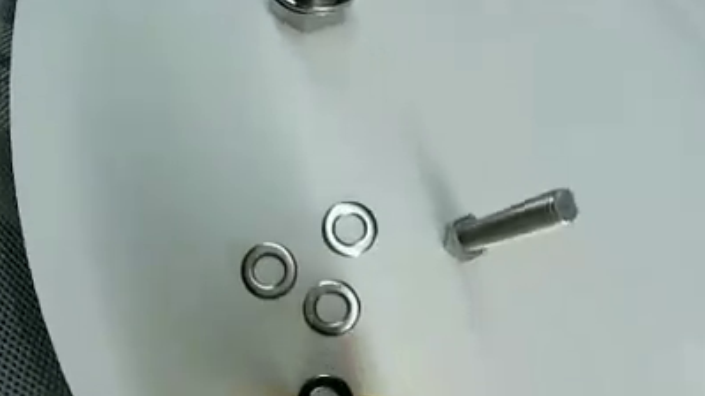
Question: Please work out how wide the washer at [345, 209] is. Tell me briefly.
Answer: Best guess: 1.8 centimeters.

